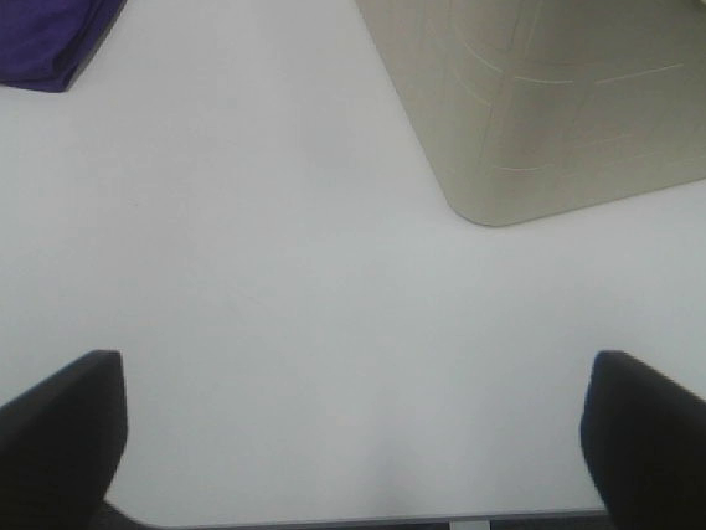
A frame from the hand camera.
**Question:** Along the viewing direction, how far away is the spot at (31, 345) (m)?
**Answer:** 0.36 metres from the camera.

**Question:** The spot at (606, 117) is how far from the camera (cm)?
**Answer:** Approximately 31 centimetres.

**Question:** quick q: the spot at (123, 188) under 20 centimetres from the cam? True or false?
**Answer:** false

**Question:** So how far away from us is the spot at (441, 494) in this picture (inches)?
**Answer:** I'd estimate 13 inches.

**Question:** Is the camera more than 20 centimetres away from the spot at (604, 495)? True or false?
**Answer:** false

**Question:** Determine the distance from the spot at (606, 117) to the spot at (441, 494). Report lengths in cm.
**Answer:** That's roughly 21 centimetres.

